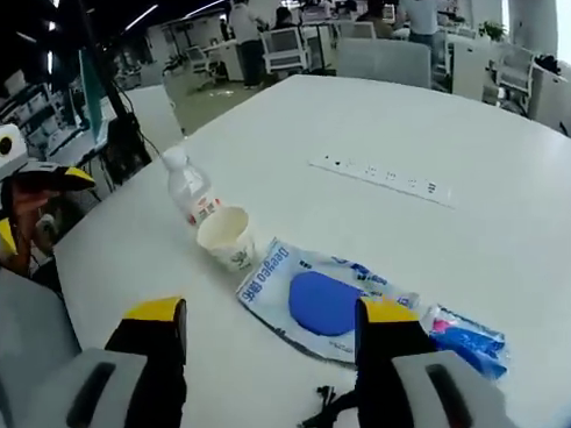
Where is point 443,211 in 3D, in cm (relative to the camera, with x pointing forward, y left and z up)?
(35.2, -26.7, -0.1)

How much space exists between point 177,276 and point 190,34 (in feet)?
18.899

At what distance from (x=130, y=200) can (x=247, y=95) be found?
3.117m

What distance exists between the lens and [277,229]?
1.290ft

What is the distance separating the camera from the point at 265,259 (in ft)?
1.078

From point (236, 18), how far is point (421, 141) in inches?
137.70

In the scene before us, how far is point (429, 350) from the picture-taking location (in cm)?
5.8

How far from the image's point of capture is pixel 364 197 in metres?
0.409

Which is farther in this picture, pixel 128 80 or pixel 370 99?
pixel 128 80

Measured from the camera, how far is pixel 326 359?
24.2 centimetres

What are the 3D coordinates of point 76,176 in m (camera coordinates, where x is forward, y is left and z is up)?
(0.217, 0.255, 0.040)

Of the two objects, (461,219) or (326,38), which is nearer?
(461,219)

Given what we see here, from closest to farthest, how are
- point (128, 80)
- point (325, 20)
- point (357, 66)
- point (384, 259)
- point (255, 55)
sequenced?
1. point (384, 259)
2. point (357, 66)
3. point (325, 20)
4. point (255, 55)
5. point (128, 80)

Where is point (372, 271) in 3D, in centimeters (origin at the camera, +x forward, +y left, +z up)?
(30.9, -11.7, -7.8)

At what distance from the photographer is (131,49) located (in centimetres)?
349.3

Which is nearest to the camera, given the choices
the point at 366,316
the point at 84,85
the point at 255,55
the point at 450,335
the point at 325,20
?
the point at 366,316

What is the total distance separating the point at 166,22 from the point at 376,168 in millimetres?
5746

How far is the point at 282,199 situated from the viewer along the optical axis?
0.440 metres

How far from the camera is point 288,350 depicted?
25.7cm

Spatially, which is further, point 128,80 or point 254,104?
point 128,80

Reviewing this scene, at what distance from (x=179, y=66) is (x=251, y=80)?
91.42 inches

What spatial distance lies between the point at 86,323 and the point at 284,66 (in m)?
3.051

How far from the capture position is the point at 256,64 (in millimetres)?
3144
